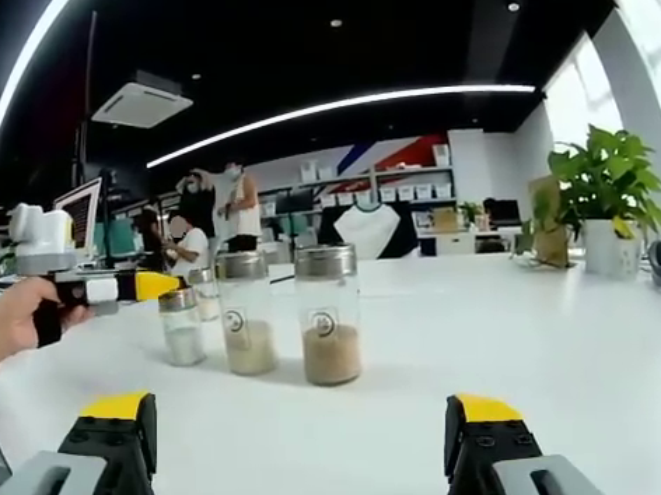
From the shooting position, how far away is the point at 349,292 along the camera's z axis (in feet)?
0.807

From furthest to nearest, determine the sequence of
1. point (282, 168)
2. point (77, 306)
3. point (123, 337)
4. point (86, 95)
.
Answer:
point (282, 168) > point (86, 95) > point (123, 337) > point (77, 306)

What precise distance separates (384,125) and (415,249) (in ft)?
13.250

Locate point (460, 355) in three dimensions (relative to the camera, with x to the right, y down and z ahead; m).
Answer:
(0.136, 0.109, 0.273)

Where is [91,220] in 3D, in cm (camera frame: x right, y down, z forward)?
(-64.5, -8.8, 62.2)

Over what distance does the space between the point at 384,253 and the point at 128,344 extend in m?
1.135

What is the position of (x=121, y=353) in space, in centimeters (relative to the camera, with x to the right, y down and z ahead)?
(-29.0, 14.5, 32.2)

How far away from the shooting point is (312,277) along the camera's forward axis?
0.239 metres

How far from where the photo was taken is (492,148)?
14.049 ft

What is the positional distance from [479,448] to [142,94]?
3.318 metres

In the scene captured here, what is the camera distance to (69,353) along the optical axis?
0.302 meters

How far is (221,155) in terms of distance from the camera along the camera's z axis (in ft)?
15.754

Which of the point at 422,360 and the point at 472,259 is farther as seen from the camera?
the point at 472,259

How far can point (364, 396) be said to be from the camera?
22.3 centimetres

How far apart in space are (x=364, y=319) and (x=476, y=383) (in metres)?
0.232

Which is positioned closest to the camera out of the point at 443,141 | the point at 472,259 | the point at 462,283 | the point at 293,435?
the point at 293,435

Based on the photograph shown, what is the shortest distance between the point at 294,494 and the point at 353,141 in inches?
205.37

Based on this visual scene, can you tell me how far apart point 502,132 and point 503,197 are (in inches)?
45.19

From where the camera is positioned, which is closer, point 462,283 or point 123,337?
point 123,337

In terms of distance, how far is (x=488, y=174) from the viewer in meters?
4.326

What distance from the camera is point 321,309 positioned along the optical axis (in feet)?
0.789

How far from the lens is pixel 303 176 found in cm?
509.0

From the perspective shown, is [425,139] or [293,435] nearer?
[293,435]
